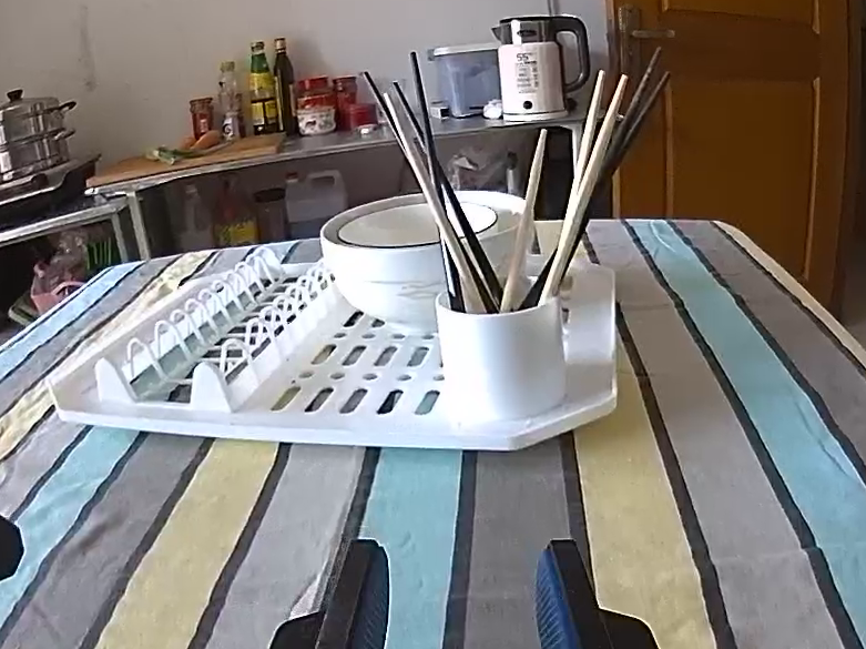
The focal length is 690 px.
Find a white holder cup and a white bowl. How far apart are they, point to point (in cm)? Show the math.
White holder cup: at (501, 360), depth: about 34.6 cm
White bowl: at (384, 254), depth: about 42.3 cm
Offset in the image plane: about 9.8 cm
Depth offset = 42.3 - 34.6 = 7.7 cm
Total distance = sqrt(offset in the image plane^2 + depth offset^2) = sqrt(9.8^2 + 7.7^2) = 12.5 cm
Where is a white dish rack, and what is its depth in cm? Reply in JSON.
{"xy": [353, 369], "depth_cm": 44.3}
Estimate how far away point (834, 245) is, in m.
1.819
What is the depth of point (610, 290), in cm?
49.9
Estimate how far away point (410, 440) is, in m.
0.350
